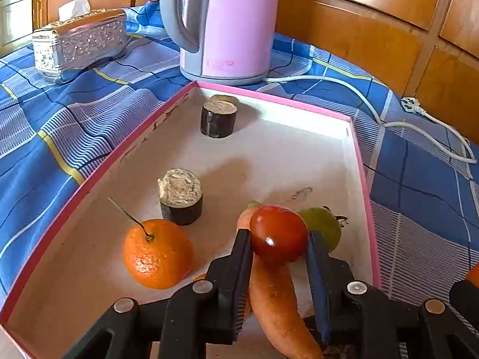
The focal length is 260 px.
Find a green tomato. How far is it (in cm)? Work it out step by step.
Location: (321, 220)
Edge pixels: (309, 208), (339, 242)
Apparent size = sqrt((339 - 309)^2 + (242 - 208)^2) = 45 px
Real size: about 2.9 cm
Depth = focal length * real size / apparent size = 260 * 2.9 / 45 = 16.8 cm
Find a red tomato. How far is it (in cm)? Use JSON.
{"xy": [278, 229], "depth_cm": 11.2}
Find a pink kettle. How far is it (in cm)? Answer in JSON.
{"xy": [224, 28], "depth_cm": 29.9}
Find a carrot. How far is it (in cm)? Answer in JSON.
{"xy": [271, 287], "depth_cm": 11.4}
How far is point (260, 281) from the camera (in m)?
0.116
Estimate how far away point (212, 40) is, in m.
0.306
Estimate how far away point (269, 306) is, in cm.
10.7
